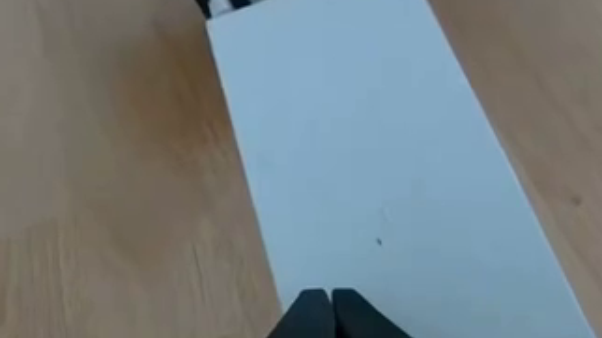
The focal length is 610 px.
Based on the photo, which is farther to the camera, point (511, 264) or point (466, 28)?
point (466, 28)

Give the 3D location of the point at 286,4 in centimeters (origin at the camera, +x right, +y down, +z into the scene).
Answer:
(-0.3, -3.5, 13.3)

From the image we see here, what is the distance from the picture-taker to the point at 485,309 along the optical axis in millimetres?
96

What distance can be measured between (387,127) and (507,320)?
4.0 centimetres

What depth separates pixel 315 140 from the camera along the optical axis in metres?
0.116

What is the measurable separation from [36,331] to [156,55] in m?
0.089

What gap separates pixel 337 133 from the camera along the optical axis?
116 millimetres

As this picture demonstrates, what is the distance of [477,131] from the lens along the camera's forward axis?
0.111m

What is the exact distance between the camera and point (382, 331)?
0.280ft

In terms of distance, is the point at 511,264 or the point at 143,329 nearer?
the point at 511,264

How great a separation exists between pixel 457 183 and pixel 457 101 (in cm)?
1.7

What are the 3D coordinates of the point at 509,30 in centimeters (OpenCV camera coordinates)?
(5.3, -3.5, 16.2)

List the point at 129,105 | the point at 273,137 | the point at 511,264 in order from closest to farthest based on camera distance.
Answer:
the point at 511,264, the point at 273,137, the point at 129,105

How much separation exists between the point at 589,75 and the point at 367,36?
0.062 m

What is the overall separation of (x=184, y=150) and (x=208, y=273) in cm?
3.8

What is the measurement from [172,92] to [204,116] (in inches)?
0.59

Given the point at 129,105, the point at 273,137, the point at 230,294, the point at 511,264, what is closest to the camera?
the point at 511,264

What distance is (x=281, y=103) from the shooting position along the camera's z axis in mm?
122

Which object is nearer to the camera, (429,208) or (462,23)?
(429,208)

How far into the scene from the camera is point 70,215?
0.170 m

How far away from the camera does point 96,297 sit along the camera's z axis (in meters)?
0.156

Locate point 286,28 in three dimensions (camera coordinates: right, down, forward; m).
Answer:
(-0.003, -0.029, 0.130)

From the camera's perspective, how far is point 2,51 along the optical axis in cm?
20.7
